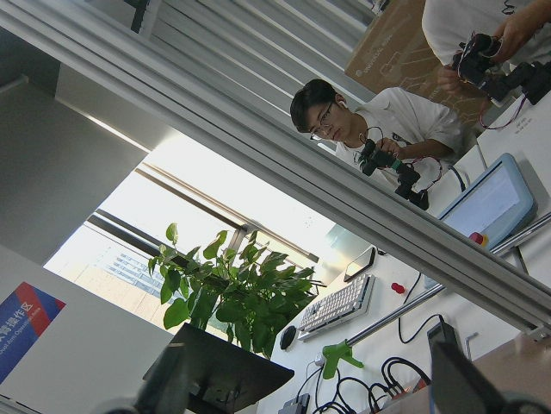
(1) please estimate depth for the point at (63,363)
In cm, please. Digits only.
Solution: 231
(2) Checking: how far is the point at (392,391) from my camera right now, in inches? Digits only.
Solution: 31
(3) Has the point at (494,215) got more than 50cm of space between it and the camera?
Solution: yes
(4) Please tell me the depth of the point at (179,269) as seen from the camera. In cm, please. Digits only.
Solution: 306
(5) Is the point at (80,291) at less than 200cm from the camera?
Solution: no
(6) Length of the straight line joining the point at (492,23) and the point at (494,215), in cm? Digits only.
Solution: 69
